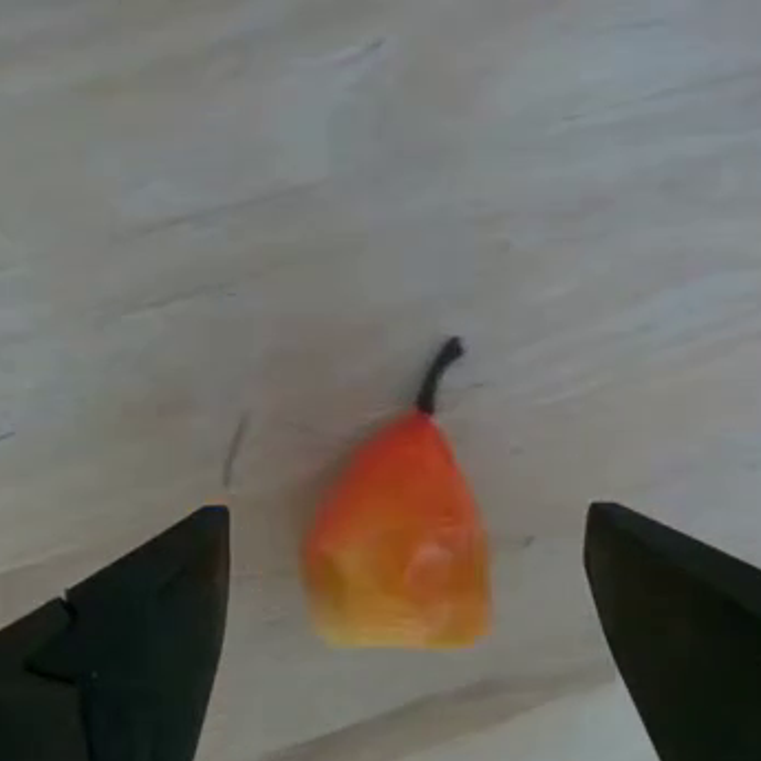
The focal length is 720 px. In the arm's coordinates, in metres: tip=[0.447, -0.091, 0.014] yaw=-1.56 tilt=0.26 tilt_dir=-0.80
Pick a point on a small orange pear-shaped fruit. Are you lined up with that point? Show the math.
Small orange pear-shaped fruit: pixel (393, 548)
Where the gripper would land: (404, 529)
Gap right in the picture ≈ -0.003 m
Gap up in the picture ≈ -0.001 m
Picture right, in the arm's axes = (cos(yaw), sin(yaw)) = (cos(-1.56), sin(-1.56)) = (0.011, -1.000)
Picture up, in the arm's axes = (-sin(yaw), cos(yaw)) = (1.000, 0.011)
Move = gap right × picture right + gap up × picture up = -0.003 × (0.011, -1.000) + (-0.001) × (1.000, 0.011) = (-0.001, 0.003) m
Target = tip + move = (0.447, -0.091) + (-0.001, 0.003) = (0.446, -0.088) m
Distance to move = √((-0.001)² + 0.003²) = 0.003 m
Lined up (within 0.02 m)? 0.003 < 0.02, so yes
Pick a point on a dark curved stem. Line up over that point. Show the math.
Dark curved stem: pixel (453, 349)
Where the gripper would land: (404, 529)
Gap right in the picture ≈ 0.014 m
Gap up in the picture ≈ 0.026 m
Picture right, in the arm's axes = (cos(yaw), sin(yaw)) = (cos(-1.56), sin(-1.56)) = (0.011, -1.000)
Picture up, in the arm's axes = (-sin(yaw), cos(yaw)) = (1.000, 0.011)
Move = gap right × picture right + gap up × picture up = 0.014 × (0.011, -1.000) + 0.026 × (1.000, 0.011) = (0.026, -0.014) m
Target = tip + move = (0.447, -0.091) + (0.026, -0.014) = (0.473, -0.105) m
Distance to move = √(0.026² + (-0.014)²) = 0.030 m
Lined up to begin with (within 0.02 m)? 0.030 ≥ 0.02, so no
